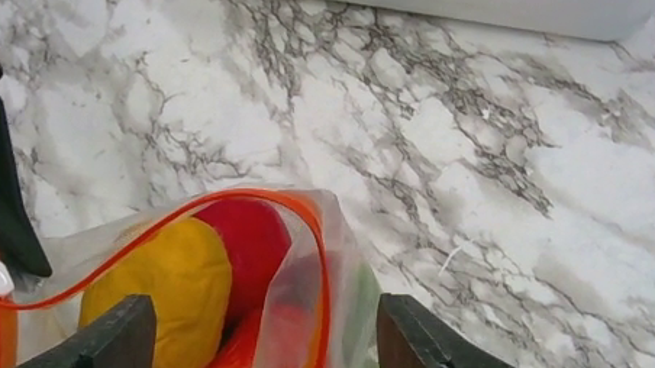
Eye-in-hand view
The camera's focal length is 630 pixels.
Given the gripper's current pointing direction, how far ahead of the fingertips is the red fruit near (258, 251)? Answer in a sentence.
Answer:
Depth-wise, along the approach, the red fruit near (258, 251) lies in front of the fingers by 8.4 cm.
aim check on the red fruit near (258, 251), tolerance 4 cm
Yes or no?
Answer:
no
